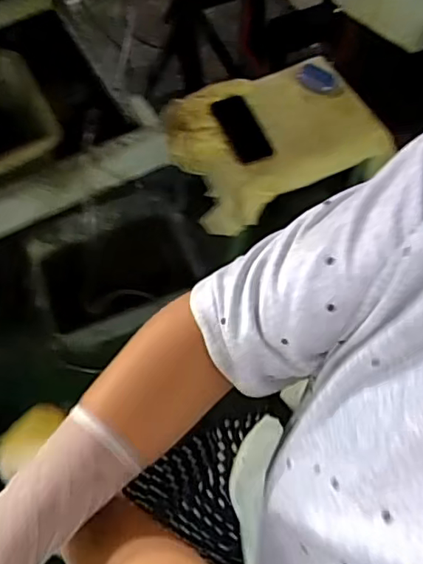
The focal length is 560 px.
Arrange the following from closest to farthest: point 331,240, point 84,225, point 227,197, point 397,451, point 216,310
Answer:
point 397,451
point 331,240
point 216,310
point 227,197
point 84,225

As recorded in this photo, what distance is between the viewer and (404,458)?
0.813 feet

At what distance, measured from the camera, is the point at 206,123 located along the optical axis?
44.08 inches

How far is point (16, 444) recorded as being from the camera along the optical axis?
0.46 m

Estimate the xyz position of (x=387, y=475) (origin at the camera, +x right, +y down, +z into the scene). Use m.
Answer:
(0.079, 0.087, 0.253)

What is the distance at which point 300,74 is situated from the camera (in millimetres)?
1188

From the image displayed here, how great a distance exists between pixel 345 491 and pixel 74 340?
47.92 inches

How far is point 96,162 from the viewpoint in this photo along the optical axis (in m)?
0.81

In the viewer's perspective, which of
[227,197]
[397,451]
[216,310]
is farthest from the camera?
[227,197]

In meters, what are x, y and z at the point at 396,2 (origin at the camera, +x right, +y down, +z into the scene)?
(0.311, -0.471, 0.945)

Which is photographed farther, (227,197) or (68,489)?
(227,197)

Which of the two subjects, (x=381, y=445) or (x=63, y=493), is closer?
(x=381, y=445)

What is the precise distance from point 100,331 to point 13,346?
0.946 feet

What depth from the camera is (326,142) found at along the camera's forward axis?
1144 mm

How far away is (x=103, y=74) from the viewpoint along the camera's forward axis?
5.951ft

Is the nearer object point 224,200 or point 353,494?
point 353,494

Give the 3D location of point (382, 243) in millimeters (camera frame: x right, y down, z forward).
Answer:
(82, -18, 270)

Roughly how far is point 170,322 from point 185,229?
3.367 ft

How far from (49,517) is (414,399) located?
20.9cm

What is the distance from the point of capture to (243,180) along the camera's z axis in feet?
3.58

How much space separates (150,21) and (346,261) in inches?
65.32

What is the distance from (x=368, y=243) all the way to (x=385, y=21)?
86.3 centimetres

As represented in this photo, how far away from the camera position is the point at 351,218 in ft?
0.95
